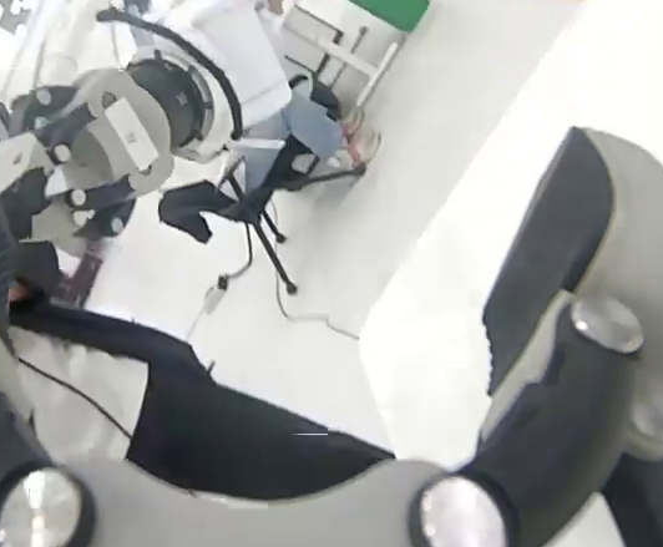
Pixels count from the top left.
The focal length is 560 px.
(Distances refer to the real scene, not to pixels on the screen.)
Pixel column 254, row 370 to pixel column 272, row 293, how far? No need to be exact.
44 cm
If I'm looking through this camera, how far away is pixel column 272, row 293? No need to be exact.
320 cm
What's the z-distance of pixel column 643, row 49 from the camera? No need to be exact.
53 cm
What distance is pixel column 521, row 131 from the camera at? No need to be exact.
64 cm
How far is pixel column 355, row 133 from me, looking through this camera? No need to be exact.
299 cm
How far away does pixel column 511, row 180 sit from the point where this was shot? No need to be exact.
63 cm
From this vantage point, how far off is pixel column 254, row 370? No need to be exact.
299 cm
Pixel column 419, row 408 is how far from the camera? No need to be exact.
63 cm
